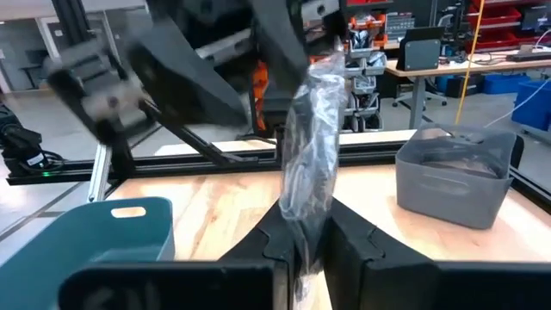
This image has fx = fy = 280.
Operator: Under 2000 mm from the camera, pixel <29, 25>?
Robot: no
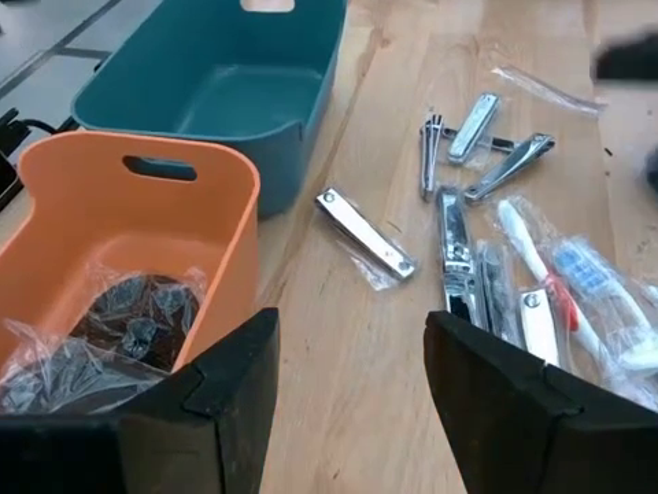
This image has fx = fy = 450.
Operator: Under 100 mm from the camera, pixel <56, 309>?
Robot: no
